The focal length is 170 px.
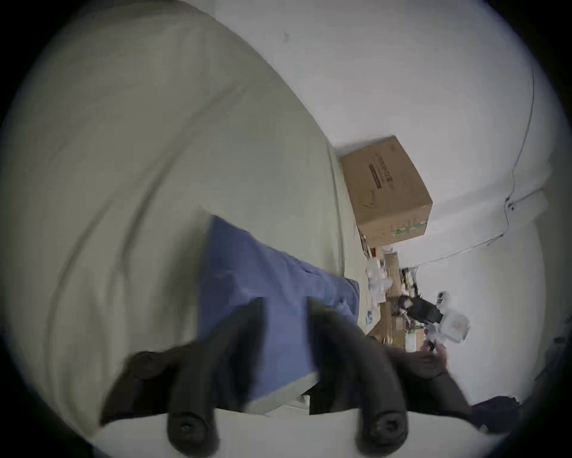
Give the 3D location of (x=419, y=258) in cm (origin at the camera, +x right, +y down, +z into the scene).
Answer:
(226.6, 48.3, 229.3)

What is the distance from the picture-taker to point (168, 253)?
126mm

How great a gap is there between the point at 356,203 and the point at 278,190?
0.860 m

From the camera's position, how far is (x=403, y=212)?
0.824m

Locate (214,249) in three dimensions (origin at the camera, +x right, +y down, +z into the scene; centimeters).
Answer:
(-7.2, 2.0, 16.2)

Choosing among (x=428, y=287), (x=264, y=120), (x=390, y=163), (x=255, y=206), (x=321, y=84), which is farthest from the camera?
(x=428, y=287)

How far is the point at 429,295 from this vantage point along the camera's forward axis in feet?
7.476

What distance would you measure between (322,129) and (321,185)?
2.391 ft

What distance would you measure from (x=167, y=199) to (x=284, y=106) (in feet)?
1.891

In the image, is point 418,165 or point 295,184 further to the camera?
point 418,165

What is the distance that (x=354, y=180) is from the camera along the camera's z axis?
1.089 metres

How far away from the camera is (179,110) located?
15.9cm

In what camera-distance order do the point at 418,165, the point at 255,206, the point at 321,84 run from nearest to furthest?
the point at 255,206 < the point at 321,84 < the point at 418,165

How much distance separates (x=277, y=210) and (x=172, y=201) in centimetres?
17.8

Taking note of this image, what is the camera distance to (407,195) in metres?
0.825

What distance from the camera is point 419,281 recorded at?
2.482m

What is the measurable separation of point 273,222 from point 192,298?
171mm

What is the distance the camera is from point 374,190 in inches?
38.34

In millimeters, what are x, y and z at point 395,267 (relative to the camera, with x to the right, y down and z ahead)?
(1349, 459, 1784)

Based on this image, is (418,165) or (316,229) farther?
(418,165)

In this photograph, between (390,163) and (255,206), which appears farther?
(390,163)

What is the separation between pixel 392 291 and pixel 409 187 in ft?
4.531

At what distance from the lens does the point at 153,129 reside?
12.8 cm
